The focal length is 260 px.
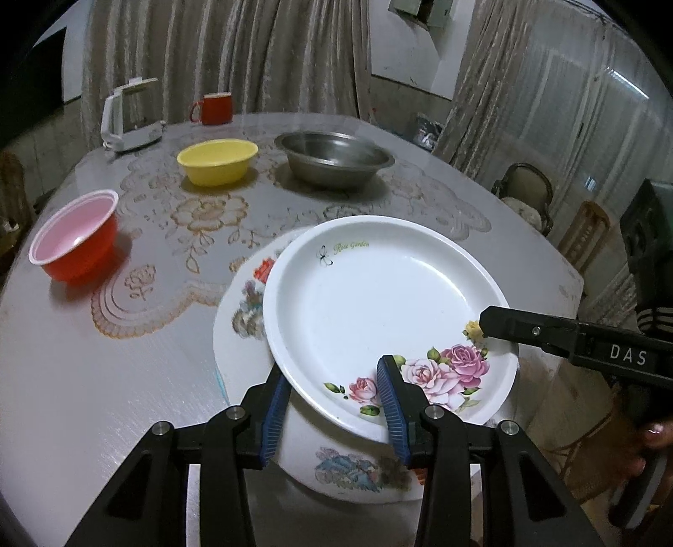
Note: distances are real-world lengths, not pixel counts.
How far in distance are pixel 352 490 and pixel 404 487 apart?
0.024 m

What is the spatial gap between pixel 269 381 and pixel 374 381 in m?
0.057

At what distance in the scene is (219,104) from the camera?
1.629ft

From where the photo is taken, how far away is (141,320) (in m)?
0.156

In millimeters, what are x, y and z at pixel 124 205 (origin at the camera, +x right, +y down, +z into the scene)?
(-283, -117, 249)

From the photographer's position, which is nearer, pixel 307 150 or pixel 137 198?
pixel 137 198

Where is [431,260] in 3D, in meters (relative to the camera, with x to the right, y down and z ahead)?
(0.073, -0.024, 0.183)

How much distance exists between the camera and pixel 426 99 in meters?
2.151

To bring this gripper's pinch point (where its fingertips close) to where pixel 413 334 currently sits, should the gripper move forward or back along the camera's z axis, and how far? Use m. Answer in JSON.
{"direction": "forward", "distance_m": 0.020}

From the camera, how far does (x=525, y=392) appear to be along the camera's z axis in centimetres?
17.5

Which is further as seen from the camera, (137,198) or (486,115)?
(486,115)

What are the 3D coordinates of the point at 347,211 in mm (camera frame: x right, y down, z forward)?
(16, -100, 307)

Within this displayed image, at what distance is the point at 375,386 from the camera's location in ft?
0.416

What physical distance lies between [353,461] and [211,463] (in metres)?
0.068

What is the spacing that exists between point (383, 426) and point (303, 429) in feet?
0.117

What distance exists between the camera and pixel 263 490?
0.106 metres

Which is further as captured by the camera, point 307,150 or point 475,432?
point 307,150

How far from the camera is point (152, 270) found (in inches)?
7.51

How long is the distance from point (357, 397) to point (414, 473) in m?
0.049

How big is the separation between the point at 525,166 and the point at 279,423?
244.7cm

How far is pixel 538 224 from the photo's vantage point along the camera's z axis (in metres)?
1.471

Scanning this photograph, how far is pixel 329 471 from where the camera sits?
0.301 feet

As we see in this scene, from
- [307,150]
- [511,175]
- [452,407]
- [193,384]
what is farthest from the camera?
[511,175]

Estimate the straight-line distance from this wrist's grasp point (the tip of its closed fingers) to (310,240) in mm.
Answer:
73

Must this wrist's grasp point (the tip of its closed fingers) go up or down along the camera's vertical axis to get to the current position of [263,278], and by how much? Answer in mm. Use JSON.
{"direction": "up", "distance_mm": 44}

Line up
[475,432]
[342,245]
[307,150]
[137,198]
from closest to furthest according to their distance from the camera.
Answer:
[475,432], [342,245], [137,198], [307,150]

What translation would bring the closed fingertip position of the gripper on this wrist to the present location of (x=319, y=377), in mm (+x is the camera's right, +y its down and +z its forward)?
(-7, 7, -9)
